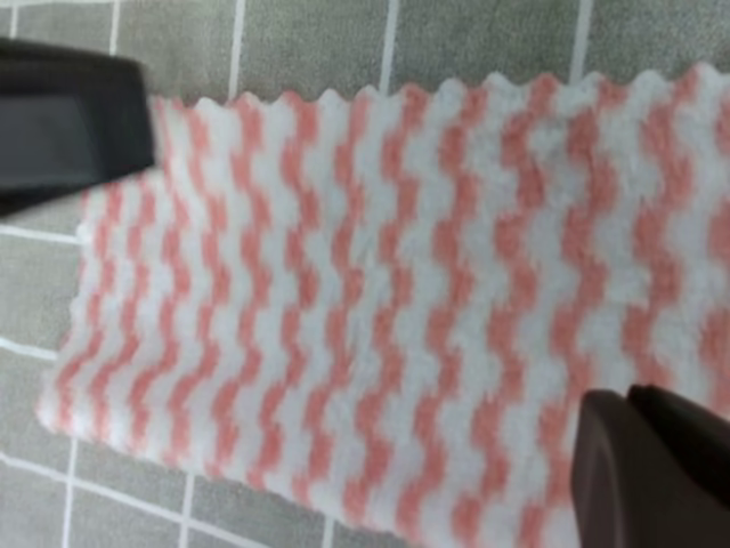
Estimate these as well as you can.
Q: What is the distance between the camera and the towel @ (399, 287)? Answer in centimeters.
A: 17.0 cm.
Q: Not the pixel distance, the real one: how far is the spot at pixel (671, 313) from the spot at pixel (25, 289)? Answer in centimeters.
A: 19.5 cm.
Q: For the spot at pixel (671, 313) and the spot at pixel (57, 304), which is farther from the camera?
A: The spot at pixel (57, 304).
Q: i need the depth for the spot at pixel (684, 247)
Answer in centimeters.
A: 14.4 cm.
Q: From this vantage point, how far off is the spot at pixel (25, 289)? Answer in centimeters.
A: 23.2 cm.
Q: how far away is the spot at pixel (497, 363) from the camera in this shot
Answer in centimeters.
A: 15.9 cm.
